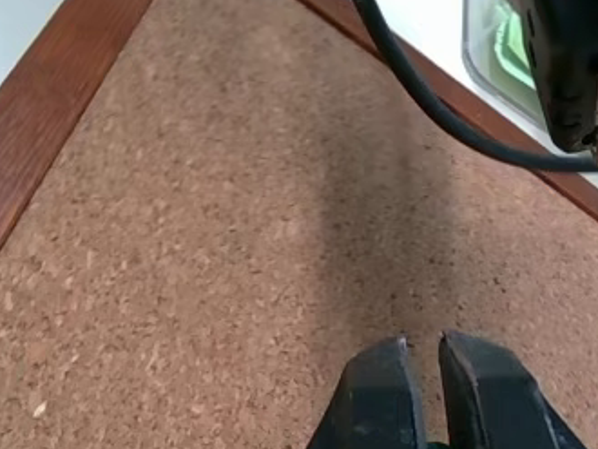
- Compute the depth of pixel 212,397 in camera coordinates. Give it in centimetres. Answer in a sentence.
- Relative to the camera, pixel 212,397 sits at a depth of 16 cm.
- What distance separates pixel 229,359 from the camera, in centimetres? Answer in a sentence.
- The camera sees pixel 229,359 at a depth of 17 cm.
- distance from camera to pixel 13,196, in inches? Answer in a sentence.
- Along the camera's viewing axis, pixel 13,196 is 6 in out.
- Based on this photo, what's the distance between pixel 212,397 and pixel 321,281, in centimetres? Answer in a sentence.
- The segment joining pixel 212,397 and pixel 321,281 has a length of 5 cm.
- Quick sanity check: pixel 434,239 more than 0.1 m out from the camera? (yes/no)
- yes
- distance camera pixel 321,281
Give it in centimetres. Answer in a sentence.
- The range from the camera to pixel 321,281 is 19 cm.
